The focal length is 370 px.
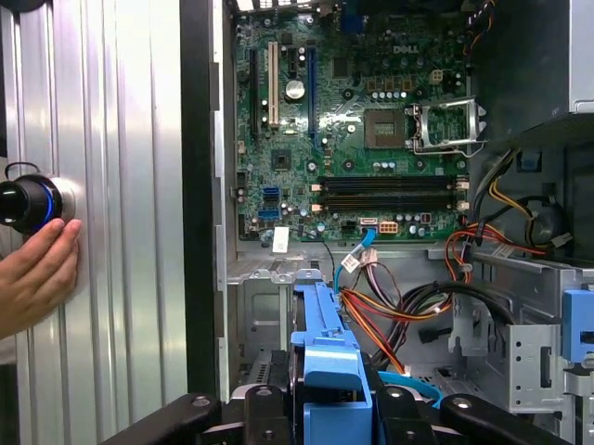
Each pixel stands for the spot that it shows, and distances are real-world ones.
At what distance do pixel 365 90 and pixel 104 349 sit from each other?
41.4cm

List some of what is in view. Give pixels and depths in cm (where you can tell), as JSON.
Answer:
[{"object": "blue rail", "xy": [325, 352], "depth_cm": 12.3}, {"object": "blue ring", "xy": [50, 205]}]

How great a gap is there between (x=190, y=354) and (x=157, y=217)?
21.9 cm

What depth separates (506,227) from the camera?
397 millimetres

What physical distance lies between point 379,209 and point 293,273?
0.161m

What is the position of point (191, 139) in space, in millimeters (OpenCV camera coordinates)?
(-69, -57, 239)

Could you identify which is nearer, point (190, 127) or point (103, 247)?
point (190, 127)

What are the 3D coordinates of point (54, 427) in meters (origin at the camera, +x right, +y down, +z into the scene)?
(-0.285, 0.236, 0.426)

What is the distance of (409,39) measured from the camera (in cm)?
38.4

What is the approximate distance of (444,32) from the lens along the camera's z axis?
0.382 m

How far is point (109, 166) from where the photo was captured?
417 mm

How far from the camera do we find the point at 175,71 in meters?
0.411

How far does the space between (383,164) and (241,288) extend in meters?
0.206

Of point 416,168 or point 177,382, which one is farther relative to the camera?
point 177,382

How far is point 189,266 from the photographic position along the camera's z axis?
241 mm

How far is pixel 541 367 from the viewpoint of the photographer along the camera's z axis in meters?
0.248

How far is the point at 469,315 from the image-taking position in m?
0.350

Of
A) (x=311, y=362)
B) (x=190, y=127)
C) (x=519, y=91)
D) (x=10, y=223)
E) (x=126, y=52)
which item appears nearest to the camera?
(x=311, y=362)
